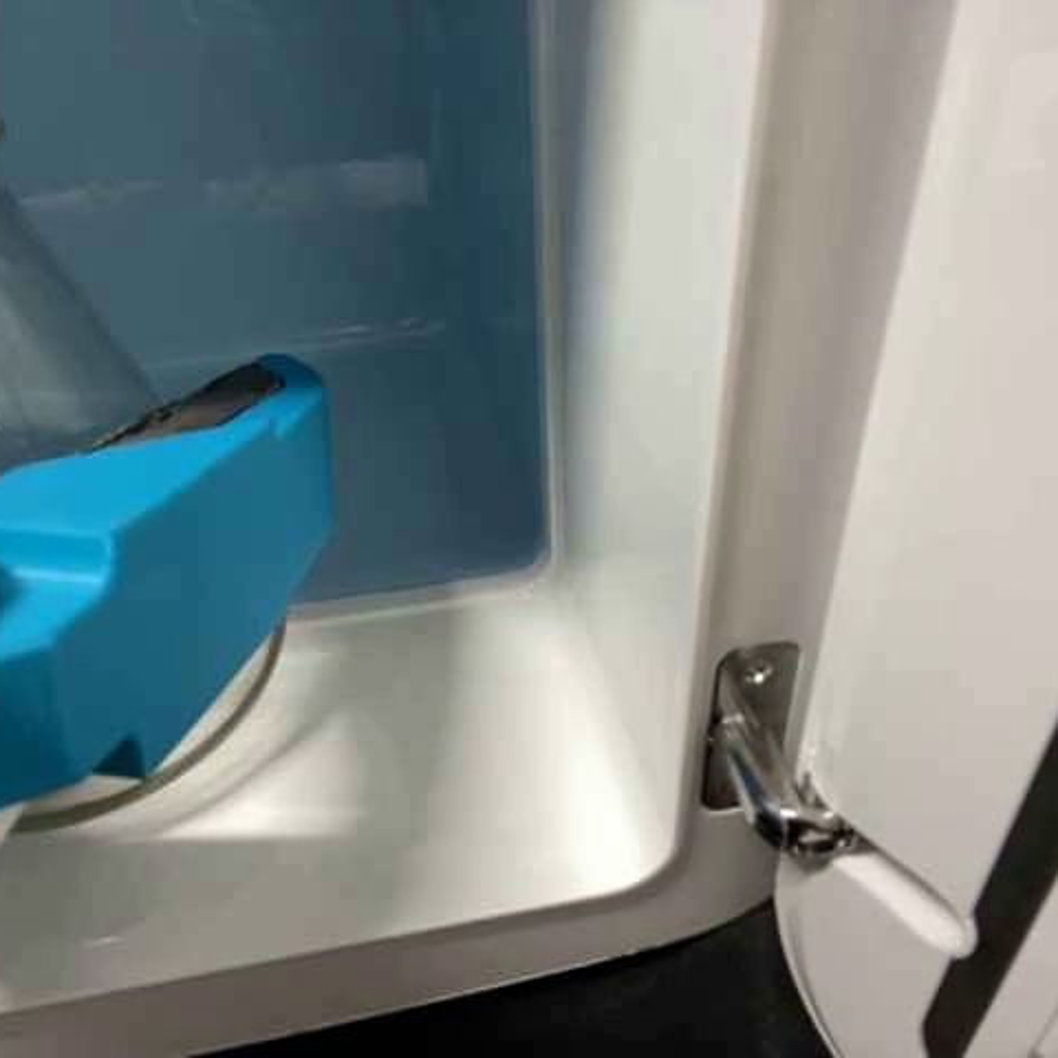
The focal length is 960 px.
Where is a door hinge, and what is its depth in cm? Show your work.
Location: (746, 765)
Opposite edges: (729, 654), (792, 854)
Size in pixels = √((792 − 729)² + (854 − 654)²) = 210 px
Physical size ≈ 2.8 cm
Depth = focal length × physical size / size in pixels = 960 × 2.8 / 210 = 12.8 cm
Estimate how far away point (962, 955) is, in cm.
12.0
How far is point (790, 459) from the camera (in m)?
0.12
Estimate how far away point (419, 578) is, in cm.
22.5
